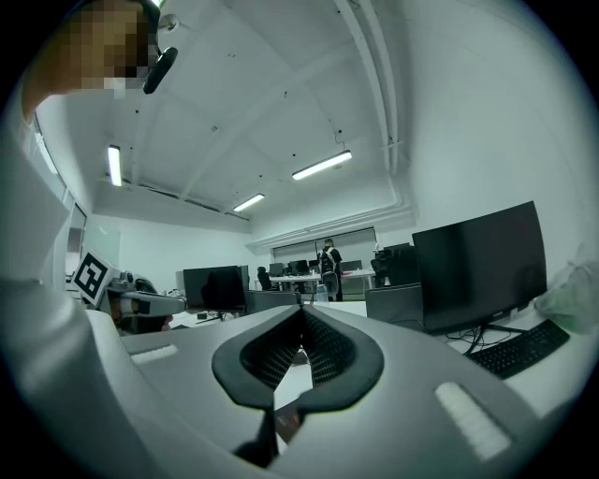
Work out whether the surface at 332,115 or the surface at 246,277 is the more distant one. Answer in a sentence.
The surface at 332,115 is further away.
Work out whether the surface at 209,318 or the surface at 424,266 is the more distant one. Answer in a sentence.
The surface at 209,318 is further away.
Work out whether the surface at 274,217 or the surface at 292,191 is the more distant one. Answer in a sentence.
The surface at 274,217 is further away.
Could you tell me how far apart the surface at 292,191 and the surface at 424,266 really are? Tell me briefly.
About 13.7 feet, straight-line.
Need depth of the surface at 329,148 from the camera. Tell me briefly.
8.8 feet.
